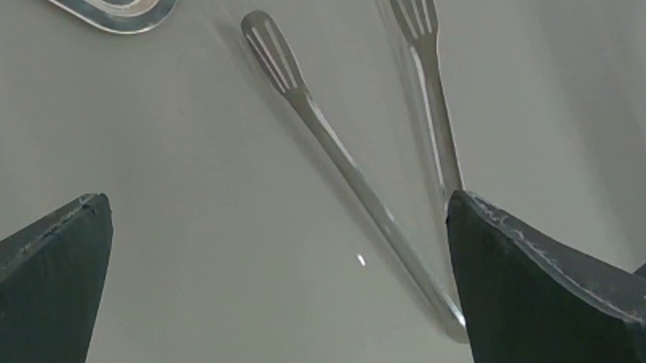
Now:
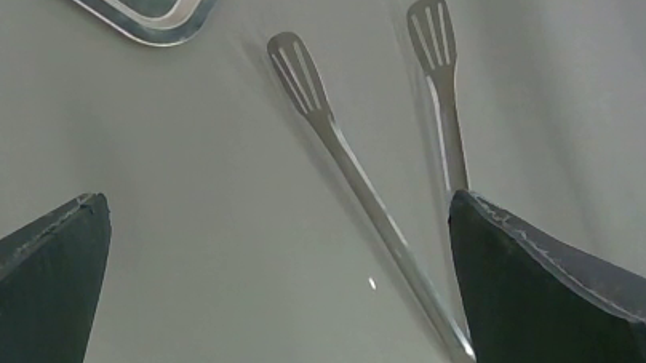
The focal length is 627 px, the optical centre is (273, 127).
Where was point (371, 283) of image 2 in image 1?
[360, 260]
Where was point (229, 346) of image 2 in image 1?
[214, 329]
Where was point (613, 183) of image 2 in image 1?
[614, 143]
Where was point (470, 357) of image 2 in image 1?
[465, 330]
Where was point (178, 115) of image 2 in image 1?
[151, 102]
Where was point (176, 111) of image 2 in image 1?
[149, 97]
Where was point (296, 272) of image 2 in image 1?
[281, 252]
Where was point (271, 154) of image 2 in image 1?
[249, 135]
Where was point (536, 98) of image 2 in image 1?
[529, 61]
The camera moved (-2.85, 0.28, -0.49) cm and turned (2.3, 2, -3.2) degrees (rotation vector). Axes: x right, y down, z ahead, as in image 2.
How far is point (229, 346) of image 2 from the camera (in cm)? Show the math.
In image 1: (214, 329)
Lens distortion: small
Corrected for the turn = (214, 329) rotated by (-2.3, -2, 3.2) degrees = (179, 354)
Disparity in x = 179 - 229 = -50 px
Pixels from centre = 179 - 273 = -94 px
Depth = (focal length * move right - pixels from centre * move ahead) / disparity = (627 * (-2.85) - (-94) * (-0.49)) / (-50) = (-1786.95 - 46.06) / (-50) = -1833.01 / (-50) = 36.7 cm
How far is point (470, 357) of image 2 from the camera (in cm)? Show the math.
In image 1: (465, 330)
Lens distortion: small
Corrected for the turn = (465, 330) rotated by (-2.3, -2, 3.2) degrees = (432, 366)
Disparity in x = 432 - 470 = -38 px
Pixels from centre = 432 - 273 = 159 px
Depth = (focal length * move right - pixels from centre * move ahead) / disparity = (627 * (-2.85) - 159 * (-0.49)) / (-38) = (-1786.95 - (-77.91)) / (-38) = -1709.04 / (-38) = 45.0 cm
